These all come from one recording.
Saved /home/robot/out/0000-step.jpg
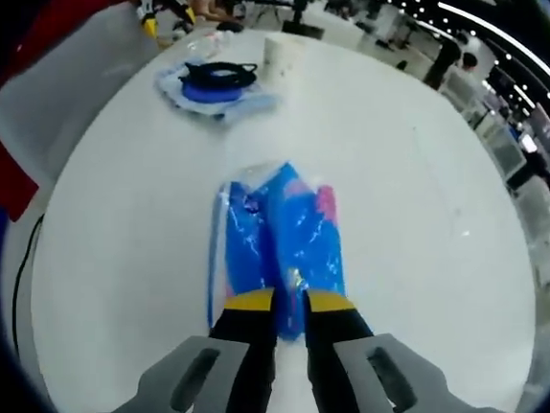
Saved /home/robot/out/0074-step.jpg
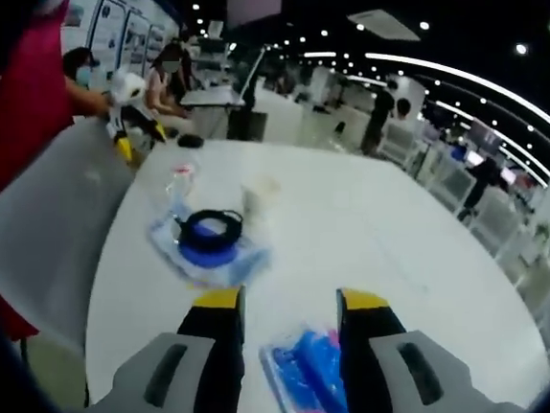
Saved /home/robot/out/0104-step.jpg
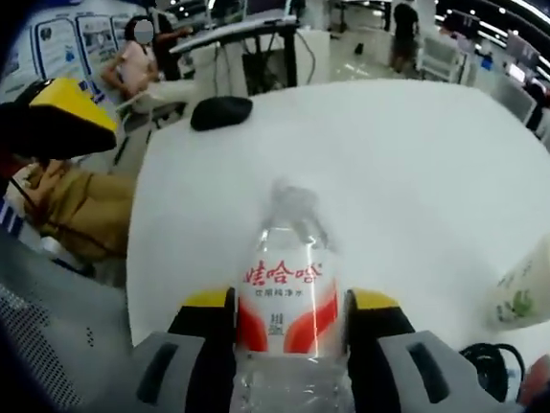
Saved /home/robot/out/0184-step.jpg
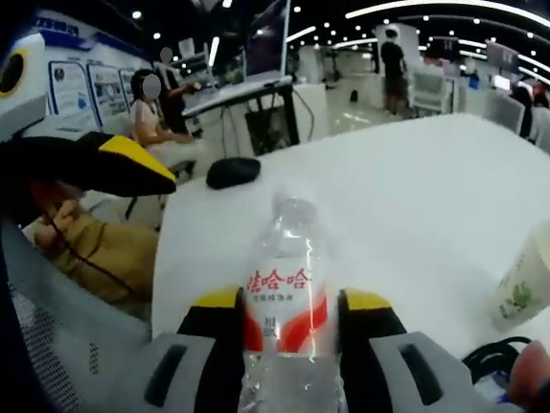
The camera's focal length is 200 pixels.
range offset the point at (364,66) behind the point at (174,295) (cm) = 353.8
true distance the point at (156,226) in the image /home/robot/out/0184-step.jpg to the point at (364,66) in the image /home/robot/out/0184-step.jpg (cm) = 520.9
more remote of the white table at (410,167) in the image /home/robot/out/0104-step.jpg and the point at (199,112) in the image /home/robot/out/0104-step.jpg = point at (199,112) in the image /home/robot/out/0104-step.jpg
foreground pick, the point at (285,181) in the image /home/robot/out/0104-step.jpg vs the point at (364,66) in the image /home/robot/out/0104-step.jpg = point at (285,181) in the image /home/robot/out/0104-step.jpg
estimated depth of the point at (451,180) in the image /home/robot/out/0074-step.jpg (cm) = 151.1
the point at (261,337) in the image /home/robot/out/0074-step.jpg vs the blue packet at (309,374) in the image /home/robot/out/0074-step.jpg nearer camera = blue packet at (309,374) in the image /home/robot/out/0074-step.jpg
